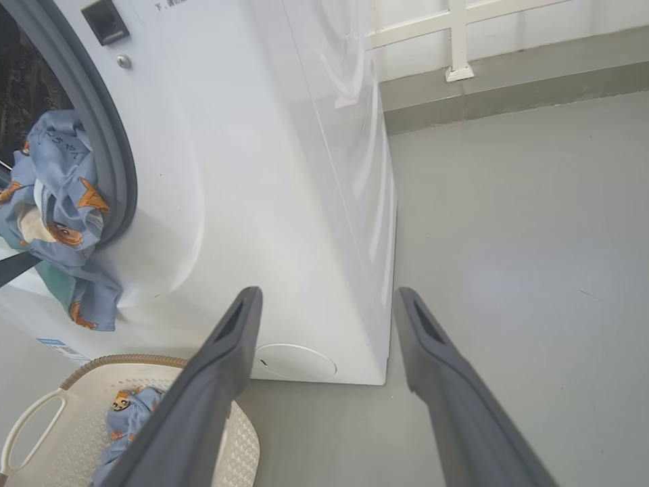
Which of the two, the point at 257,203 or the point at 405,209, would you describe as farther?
the point at 405,209

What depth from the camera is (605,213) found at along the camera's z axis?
1.701ft

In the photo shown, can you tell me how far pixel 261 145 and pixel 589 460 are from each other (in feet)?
1.34

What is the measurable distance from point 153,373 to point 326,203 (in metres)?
0.35

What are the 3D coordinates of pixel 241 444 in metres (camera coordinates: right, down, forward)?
(-0.087, 0.211, 0.345)

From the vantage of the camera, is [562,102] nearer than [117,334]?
No

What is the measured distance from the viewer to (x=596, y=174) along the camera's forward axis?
588 mm

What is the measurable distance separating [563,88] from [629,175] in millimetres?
314

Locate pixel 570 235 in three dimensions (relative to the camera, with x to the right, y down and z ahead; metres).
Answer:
(0.377, -0.013, 0.510)

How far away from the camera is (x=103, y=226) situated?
0.987ft

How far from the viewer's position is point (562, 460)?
0.32 metres

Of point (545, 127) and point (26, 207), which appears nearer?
point (26, 207)

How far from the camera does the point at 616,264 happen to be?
45.0 cm

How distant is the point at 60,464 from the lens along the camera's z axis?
1.266 feet

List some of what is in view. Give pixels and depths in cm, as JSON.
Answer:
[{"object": "grey gasket", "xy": [118, 155], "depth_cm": 24.1}, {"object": "blue label", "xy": [50, 341], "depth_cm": 50.4}]

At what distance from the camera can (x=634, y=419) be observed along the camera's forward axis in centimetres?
32.3

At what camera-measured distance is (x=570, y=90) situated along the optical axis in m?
0.76

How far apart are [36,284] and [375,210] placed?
0.42 metres
